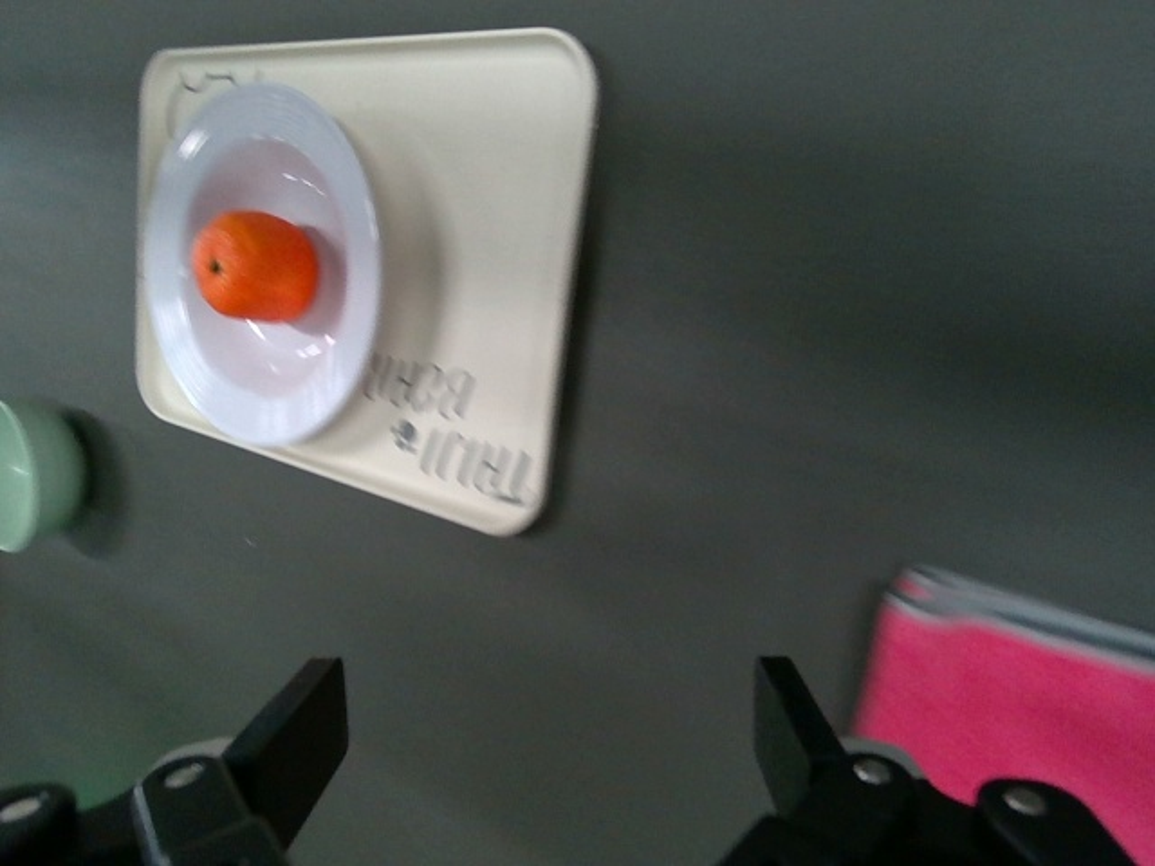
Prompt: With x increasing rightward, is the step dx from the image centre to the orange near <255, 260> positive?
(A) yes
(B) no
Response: (B)

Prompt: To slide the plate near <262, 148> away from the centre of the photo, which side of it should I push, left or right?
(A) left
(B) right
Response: (B)

